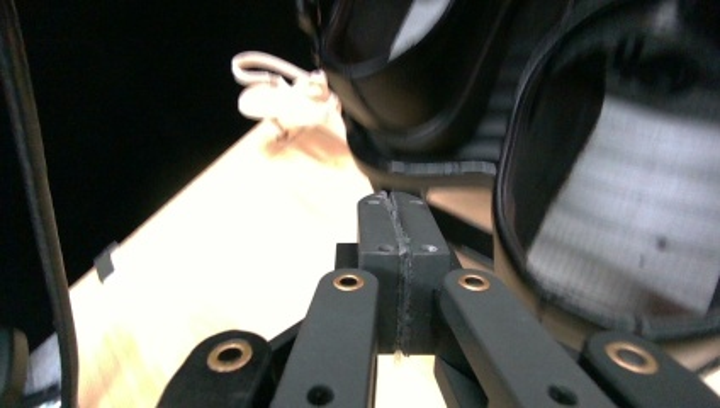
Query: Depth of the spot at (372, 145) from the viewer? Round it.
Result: 0.26 m
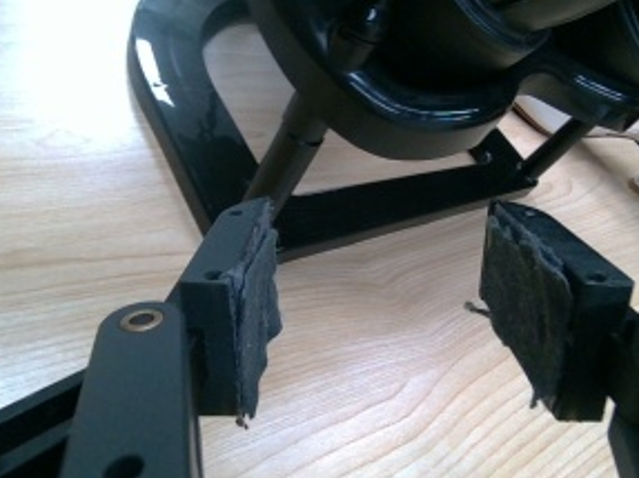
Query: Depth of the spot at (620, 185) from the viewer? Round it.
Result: 0.46 m
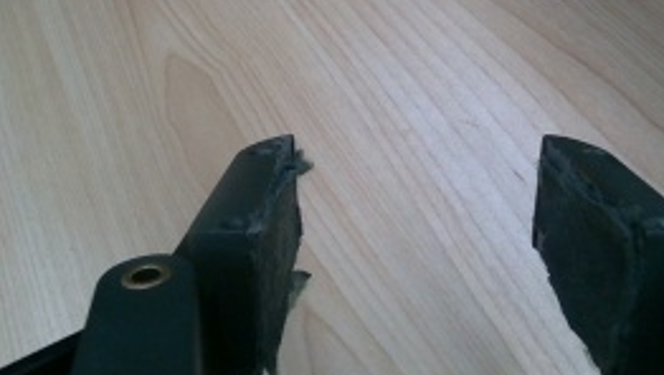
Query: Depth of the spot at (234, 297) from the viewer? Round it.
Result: 0.07 m
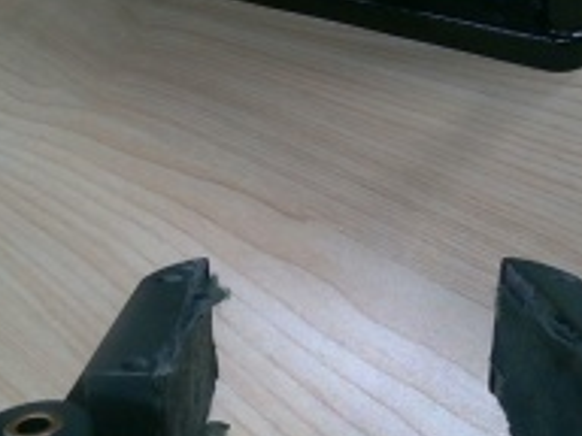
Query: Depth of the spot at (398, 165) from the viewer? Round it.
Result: 0.22 m
